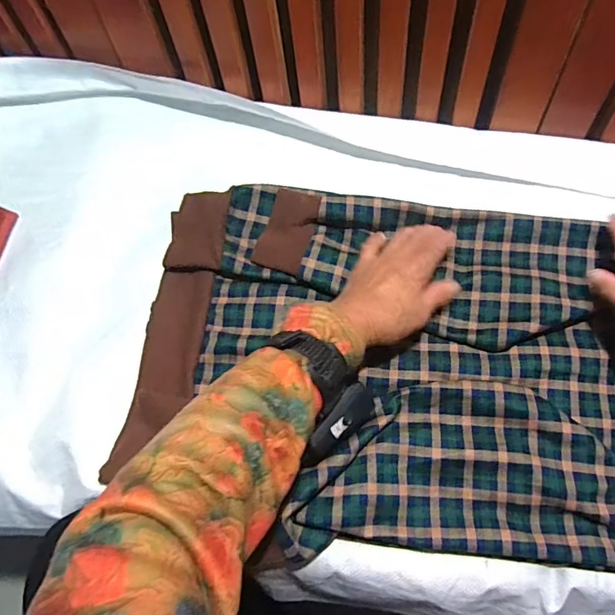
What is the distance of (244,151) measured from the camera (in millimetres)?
618

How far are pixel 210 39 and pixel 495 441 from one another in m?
0.509

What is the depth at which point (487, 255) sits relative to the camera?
1.556ft

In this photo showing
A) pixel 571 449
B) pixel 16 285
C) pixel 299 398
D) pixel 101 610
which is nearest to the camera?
pixel 101 610

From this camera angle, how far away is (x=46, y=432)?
0.443 m

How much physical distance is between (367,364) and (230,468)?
7.66 inches

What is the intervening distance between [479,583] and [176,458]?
0.910 feet

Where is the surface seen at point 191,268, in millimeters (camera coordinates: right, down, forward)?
(-112, -36, 492)

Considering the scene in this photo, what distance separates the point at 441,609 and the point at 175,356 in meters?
0.334

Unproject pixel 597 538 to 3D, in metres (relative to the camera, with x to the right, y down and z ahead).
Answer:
(0.248, 0.198, 0.335)

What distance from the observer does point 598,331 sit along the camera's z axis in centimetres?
42.4

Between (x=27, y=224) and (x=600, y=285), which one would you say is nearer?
(x=600, y=285)

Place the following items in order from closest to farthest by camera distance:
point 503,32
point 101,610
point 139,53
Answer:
1. point 101,610
2. point 503,32
3. point 139,53

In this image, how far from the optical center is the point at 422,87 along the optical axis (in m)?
0.507

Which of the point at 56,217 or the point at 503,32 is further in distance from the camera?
the point at 56,217

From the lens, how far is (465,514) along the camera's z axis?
36.1cm

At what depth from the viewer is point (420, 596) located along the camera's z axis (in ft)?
1.170

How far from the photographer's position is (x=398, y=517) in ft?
1.195

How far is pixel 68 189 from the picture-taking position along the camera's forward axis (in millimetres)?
559

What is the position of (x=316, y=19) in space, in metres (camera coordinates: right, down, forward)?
(0.016, -0.286, 0.486)

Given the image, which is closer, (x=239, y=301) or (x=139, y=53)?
(x=239, y=301)

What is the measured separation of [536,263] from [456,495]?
0.835 ft

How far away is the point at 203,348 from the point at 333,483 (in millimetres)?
181
